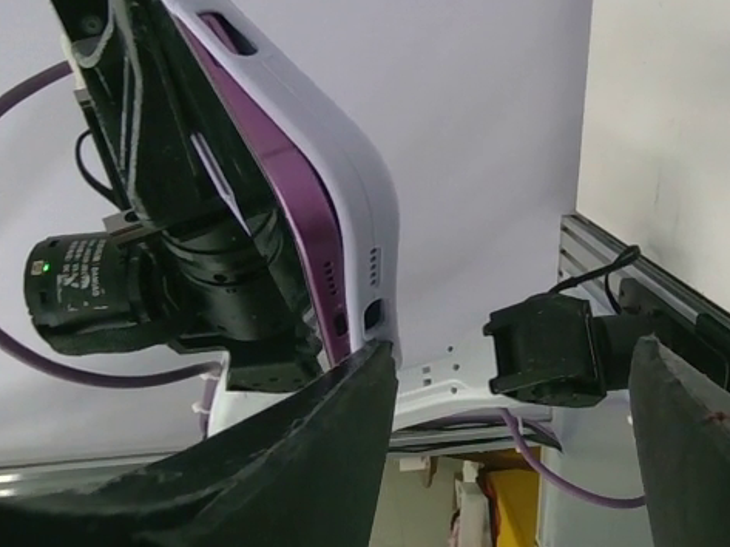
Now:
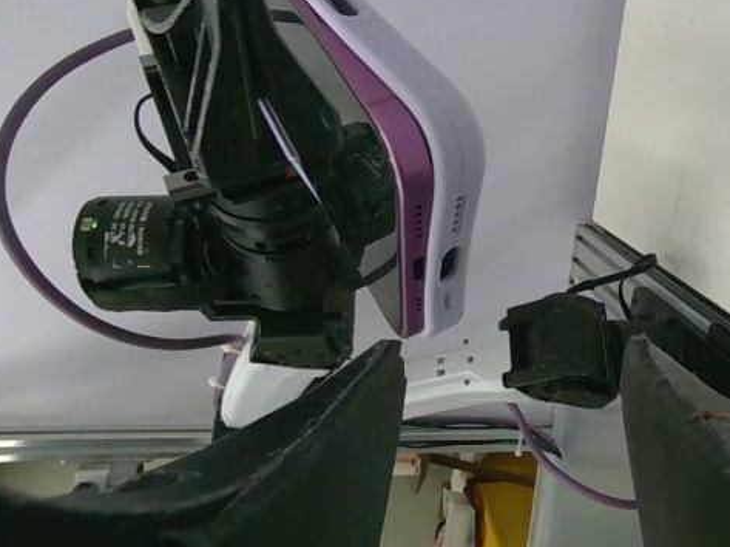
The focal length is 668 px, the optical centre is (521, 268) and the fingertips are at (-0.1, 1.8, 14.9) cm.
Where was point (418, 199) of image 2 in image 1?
[325, 256]
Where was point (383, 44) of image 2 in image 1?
[281, 85]
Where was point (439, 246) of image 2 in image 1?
[358, 300]
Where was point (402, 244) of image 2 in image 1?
[316, 302]
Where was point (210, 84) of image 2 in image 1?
[137, 121]
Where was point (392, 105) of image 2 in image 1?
[289, 155]
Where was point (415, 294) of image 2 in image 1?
[342, 349]
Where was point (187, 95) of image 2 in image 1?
[120, 132]
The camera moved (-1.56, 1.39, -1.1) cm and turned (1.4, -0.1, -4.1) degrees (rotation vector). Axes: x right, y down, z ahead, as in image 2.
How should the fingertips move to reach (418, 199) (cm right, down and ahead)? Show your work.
Match in image 1: (325, 256)
Lens distortion: small
Without the rotation = (325, 256) rotated by (-1.4, 0.1, 4.1) degrees = (327, 258)
Disparity in x = 327 - 418 = -91 px
Pixels from centre = 327 - 521 = -194 px
Depth = (focal length × move right - pixels from centre × move ahead) / disparity = (668 × (-1.56) - (-194) × (-1.1)) / (-91) = (-1042.08 - 213.4) / (-91) = -1255.48 / (-91) = 13.8 cm
Right of the camera = (x - centre x) × depth / focal length = (418 - 521) × 13.8 / 668 = -2.1 cm
Down from the camera = (y - centre y) × depth / focal length = (199 - 268) × 13.8 / 668 = -1.4 cm
Offset = (right, down, depth) - fingertips = (-2.1, -1.4, 13.8) - (-0.1, 1.8, 14.9) = (-2.0, -3.2, -1.1) cm
Between the fingers? no
